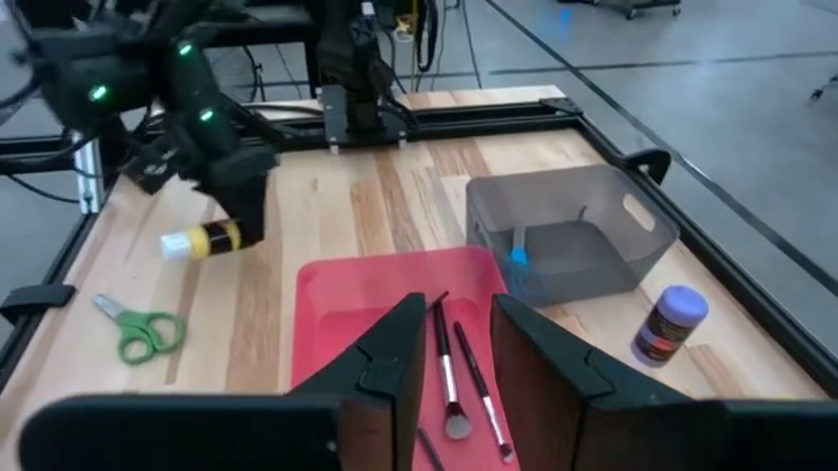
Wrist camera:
[request] Turn this photo 90° to the right: does the purple bottle seen at (678, 313) end up above or below the white cap seen at (176, 244)?
[reply] Below.
[request] Is the x-value of the white cap seen at (176, 244) larger than that of the purple bottle seen at (678, 313) in the image?
[reply] No.
